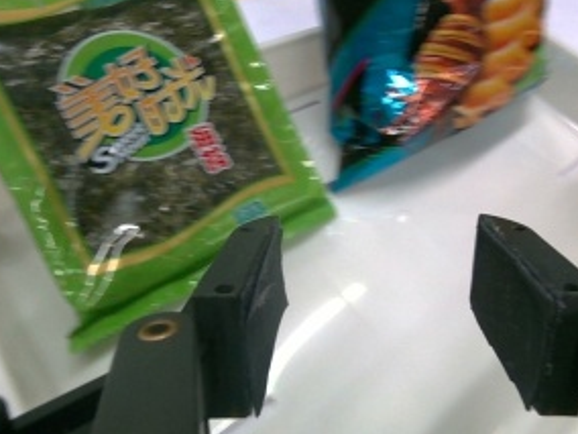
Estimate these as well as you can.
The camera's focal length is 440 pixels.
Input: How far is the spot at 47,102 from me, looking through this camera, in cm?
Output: About 16.2 cm.
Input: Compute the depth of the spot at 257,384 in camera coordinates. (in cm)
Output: About 7.9 cm.
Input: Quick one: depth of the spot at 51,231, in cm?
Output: About 15.7 cm.
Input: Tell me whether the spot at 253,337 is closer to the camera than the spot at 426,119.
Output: Yes.
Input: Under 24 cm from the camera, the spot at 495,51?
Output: Yes.
